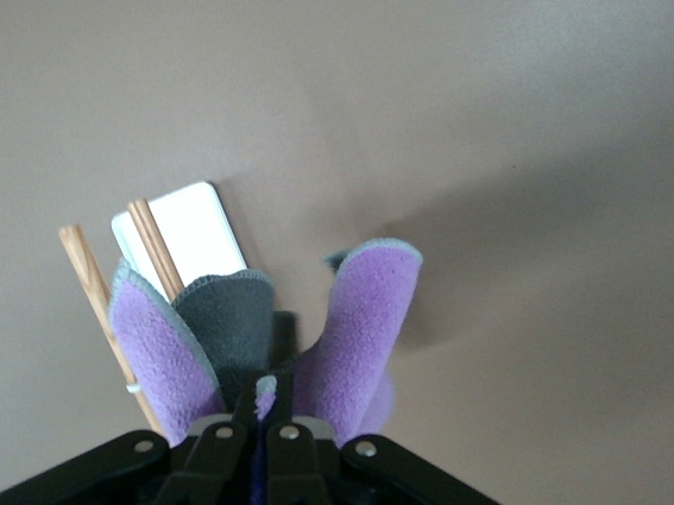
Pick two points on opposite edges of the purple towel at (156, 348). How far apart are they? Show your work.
True size ≈ 2.3 cm
Endpoints: (130, 362), (190, 332)
Size in pixels = √((190 − 130)² + (362 − 332)²) = 67 px
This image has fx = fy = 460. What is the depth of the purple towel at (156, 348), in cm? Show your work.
Depth = focal length × true size / size in pixels = 460 × 2.3 / 67 = 15.8 cm
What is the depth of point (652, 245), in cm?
38.1
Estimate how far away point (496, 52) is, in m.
0.368
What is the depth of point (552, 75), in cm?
36.6
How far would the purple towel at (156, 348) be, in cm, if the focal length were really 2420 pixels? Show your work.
Depth = focal length × true size / size in pixels = 2420 × 2.3 / 67 = 83.1 cm
